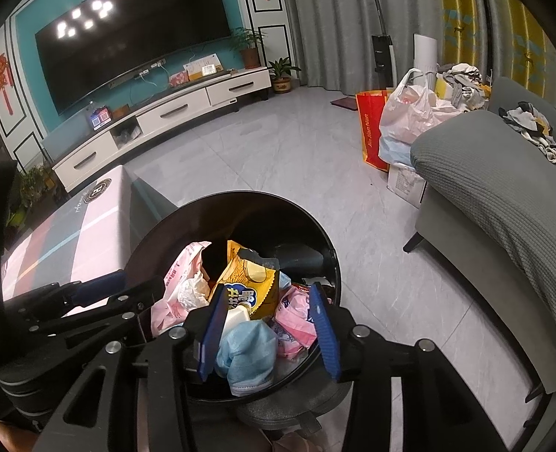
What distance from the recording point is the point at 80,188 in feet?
4.416

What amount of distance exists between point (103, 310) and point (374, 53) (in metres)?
1.717

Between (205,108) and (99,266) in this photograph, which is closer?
(99,266)

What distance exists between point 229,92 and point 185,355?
79.32 inches

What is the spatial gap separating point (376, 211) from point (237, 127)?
1.203m

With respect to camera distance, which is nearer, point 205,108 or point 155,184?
point 155,184

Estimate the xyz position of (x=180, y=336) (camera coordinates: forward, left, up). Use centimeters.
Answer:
(7.1, 3.6, -4.1)

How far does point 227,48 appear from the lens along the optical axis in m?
1.600

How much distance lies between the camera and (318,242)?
0.217m

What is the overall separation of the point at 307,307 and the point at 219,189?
0.894 metres

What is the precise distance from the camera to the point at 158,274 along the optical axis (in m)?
0.249

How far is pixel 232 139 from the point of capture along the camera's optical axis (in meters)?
1.404

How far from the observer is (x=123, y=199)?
1.132 ft

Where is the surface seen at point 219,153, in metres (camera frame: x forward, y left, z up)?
(1.284, 0.346, 0.436)

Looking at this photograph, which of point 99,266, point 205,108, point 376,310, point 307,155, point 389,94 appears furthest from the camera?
point 205,108

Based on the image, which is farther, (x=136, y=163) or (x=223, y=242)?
(x=136, y=163)

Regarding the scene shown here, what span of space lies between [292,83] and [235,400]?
2606mm

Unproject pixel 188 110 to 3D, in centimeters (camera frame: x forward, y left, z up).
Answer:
(156.2, 71.4, 93.3)

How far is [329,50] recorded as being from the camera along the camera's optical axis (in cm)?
166.1

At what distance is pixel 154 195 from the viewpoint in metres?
0.535

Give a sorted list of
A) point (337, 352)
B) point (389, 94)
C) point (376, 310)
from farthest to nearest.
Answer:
point (389, 94) > point (376, 310) > point (337, 352)

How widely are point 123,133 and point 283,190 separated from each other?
1.452 metres

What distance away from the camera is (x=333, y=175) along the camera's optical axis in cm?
97.6
